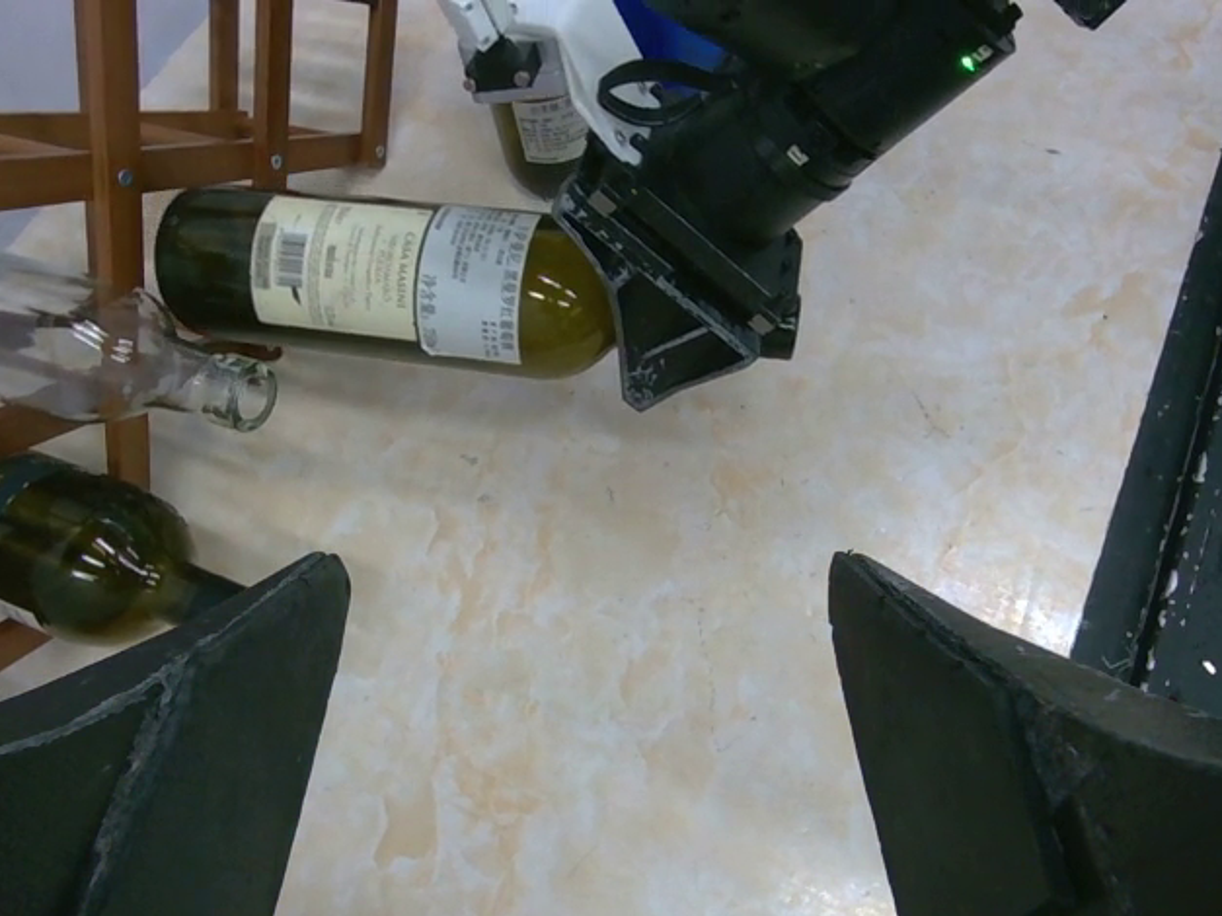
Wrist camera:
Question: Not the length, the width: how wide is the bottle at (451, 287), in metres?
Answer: Looks like 0.068 metres.

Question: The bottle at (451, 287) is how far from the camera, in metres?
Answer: It's 0.355 metres away.

